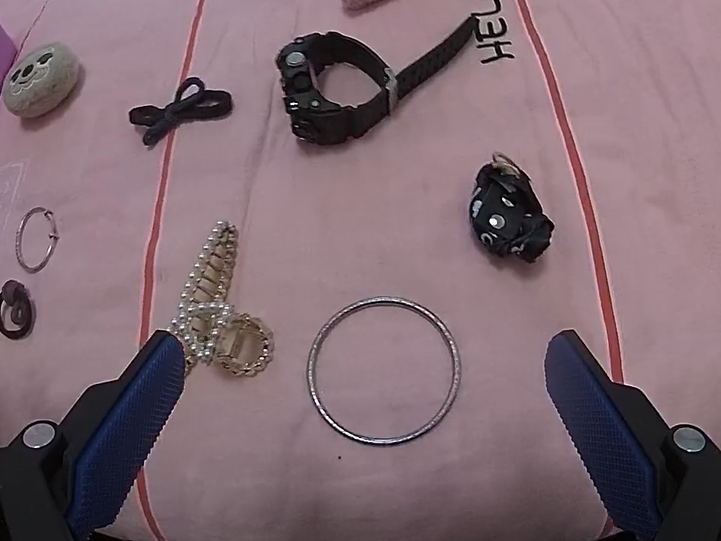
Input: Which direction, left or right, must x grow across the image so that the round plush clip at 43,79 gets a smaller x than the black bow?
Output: right
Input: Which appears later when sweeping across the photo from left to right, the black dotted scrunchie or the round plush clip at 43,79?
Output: the black dotted scrunchie
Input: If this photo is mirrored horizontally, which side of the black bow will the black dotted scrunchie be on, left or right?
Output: left
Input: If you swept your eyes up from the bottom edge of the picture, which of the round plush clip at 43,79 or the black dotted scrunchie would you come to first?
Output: the black dotted scrunchie
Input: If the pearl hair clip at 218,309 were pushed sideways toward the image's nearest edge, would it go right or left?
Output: left
